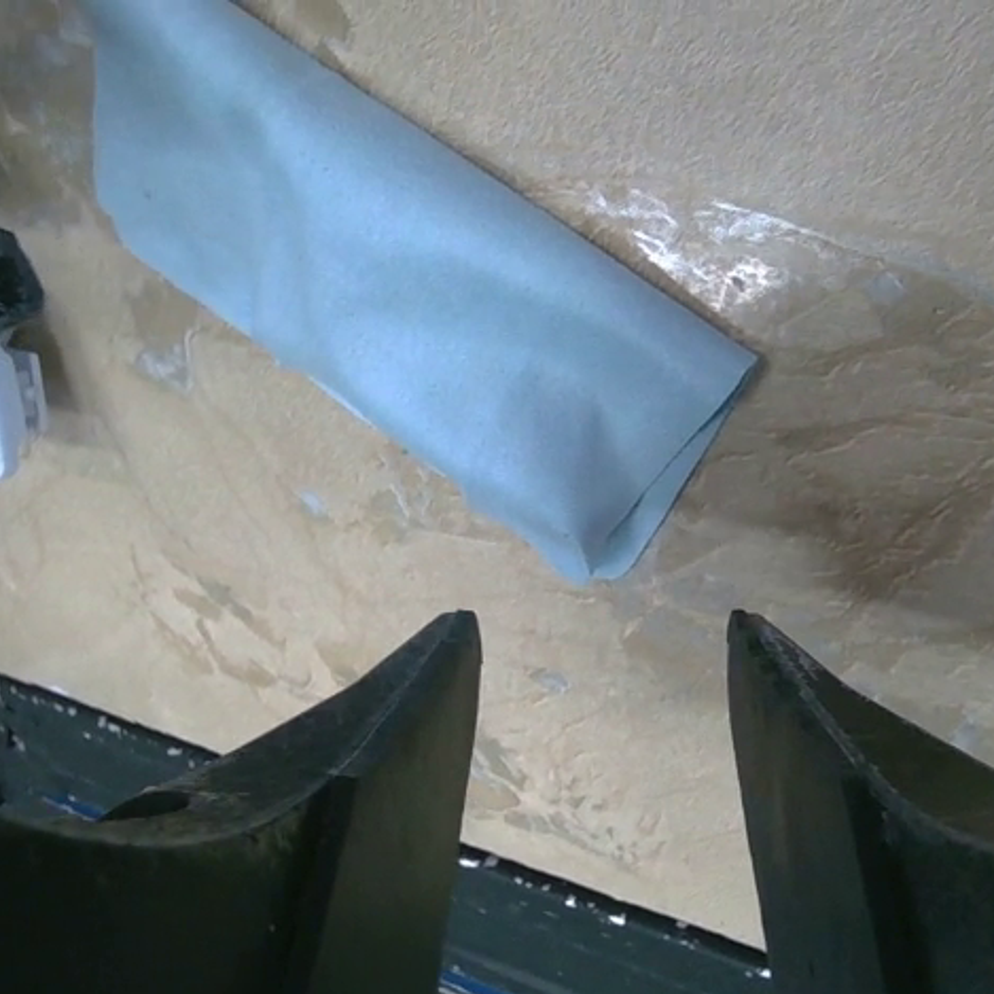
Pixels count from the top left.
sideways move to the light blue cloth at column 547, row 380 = 0.8 cm to the left
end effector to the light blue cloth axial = 4.2 cm
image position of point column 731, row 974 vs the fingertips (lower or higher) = lower
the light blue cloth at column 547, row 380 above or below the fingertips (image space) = above
